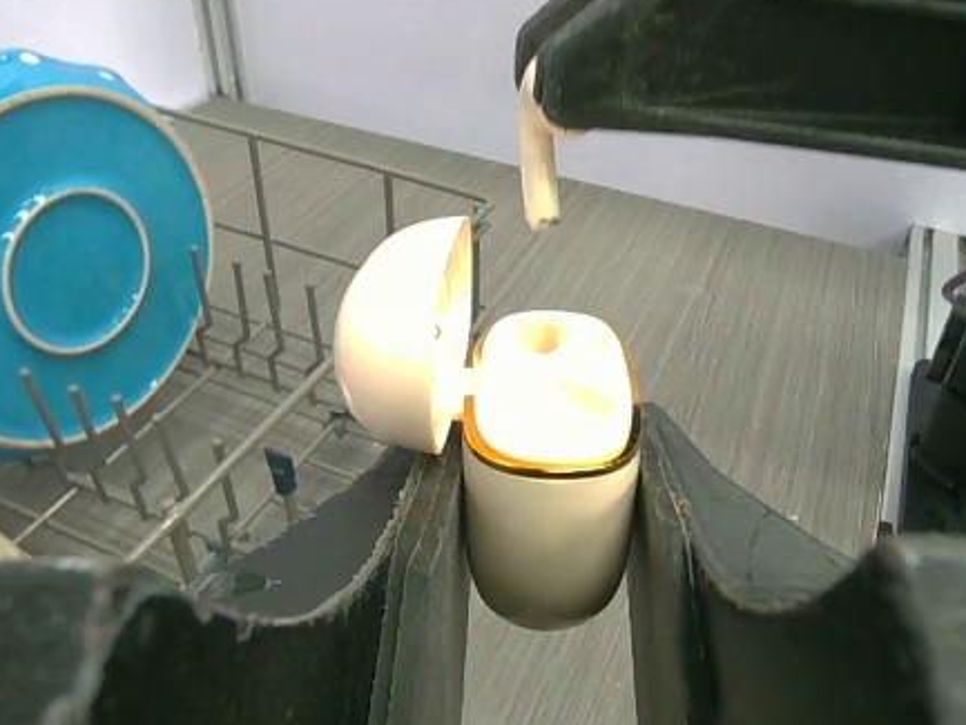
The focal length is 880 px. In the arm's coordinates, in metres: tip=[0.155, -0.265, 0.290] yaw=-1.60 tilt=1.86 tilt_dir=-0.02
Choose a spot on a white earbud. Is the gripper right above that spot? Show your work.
White earbud: at (541, 175)
Spot straight below the gripper: below the picture
Error right in the picture ≈ -0.003 m
Error up in the picture ≈ 0.018 m
Picture right, in the arm's axes = (cos(yaw), sin(yaw)) = (cos(-1.60), sin(-1.60)) = (-0.029, -1.000)
Picture up, in the arm's axes = (-sin(yaw), cos(yaw)) = (1.000, -0.029)
Move = error right * picture right + error up * picture up = -0.003 * (-0.029, -1.000) + 0.018 * (1.000, -0.029) = (0.018, 0.002) m
Goal = tip + move = (0.155, -0.265) + (0.018, 0.002) = (0.173, -0.263) m
Length of the move = sqrt(0.018^2 + 0.002^2) = 0.018 m
Lined up (within 0.02 m)? 0.018 < 0.02, so yes
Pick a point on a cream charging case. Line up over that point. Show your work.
Cream charging case: at (549, 440)
Spot straight below the gripper: below the picture
Error right in the picture ≈ 0.000 m
Error up in the picture ≈ -0.036 m, ignoring height (the point only appears above the landing spot because of the viewpoint)
Picture right, in the arm's axes = (cos(yaw), sin(yaw)) = (cos(-1.60), sin(-1.60)) = (-0.029, -1.000)
Picture up, in the arm's axes = (-sin(yaw), cos(yaw)) = (1.000, -0.029)
Move = error right * picture right + error up * picture up = 0.000 * (-0.029, -1.000) + (-0.036) * (1.000, -0.029) = (-0.036, 0.001) m
Goal = tip + move = (0.155, -0.265) + (-0.036, 0.001) = (0.119, -0.264) m
Length of the move = sqrt((-0.036)^2 + 0.001^2) = 0.036 m
Lined up already (within 0.02 m)? 0.036 >= 0.02, so no
